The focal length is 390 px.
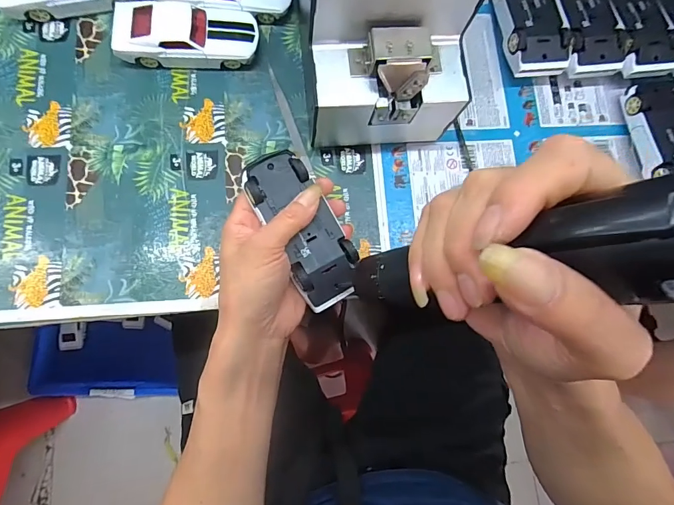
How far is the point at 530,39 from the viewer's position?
1.201ft

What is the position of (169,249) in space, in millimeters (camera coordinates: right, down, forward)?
(-150, -3, 340)

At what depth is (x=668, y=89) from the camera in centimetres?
38.3

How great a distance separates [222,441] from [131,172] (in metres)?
0.243

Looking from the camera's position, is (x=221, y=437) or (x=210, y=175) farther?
(x=210, y=175)

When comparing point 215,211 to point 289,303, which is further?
point 215,211

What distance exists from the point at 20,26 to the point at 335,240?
0.370 metres

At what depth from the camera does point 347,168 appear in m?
0.370

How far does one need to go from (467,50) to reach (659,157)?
206 millimetres

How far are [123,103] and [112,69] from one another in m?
0.038

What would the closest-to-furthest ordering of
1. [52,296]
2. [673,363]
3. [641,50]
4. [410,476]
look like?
1. [52,296]
2. [641,50]
3. [410,476]
4. [673,363]

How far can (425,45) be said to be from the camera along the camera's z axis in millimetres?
282

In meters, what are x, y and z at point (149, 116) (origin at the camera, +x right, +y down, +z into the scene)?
(-0.178, -0.129, 0.355)

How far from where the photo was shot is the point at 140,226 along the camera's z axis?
1.116 ft

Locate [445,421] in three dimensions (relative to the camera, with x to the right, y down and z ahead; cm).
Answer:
(14.0, 22.0, 52.6)

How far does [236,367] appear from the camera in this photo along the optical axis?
0.281m

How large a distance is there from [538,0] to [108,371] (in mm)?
1165

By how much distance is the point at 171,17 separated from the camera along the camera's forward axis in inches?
13.10

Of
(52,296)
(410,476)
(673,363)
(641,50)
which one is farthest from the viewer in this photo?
(673,363)

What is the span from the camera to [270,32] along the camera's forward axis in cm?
38.0

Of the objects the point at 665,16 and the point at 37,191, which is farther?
the point at 665,16

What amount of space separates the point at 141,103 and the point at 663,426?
1.502 metres

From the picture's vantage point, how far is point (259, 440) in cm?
30.5
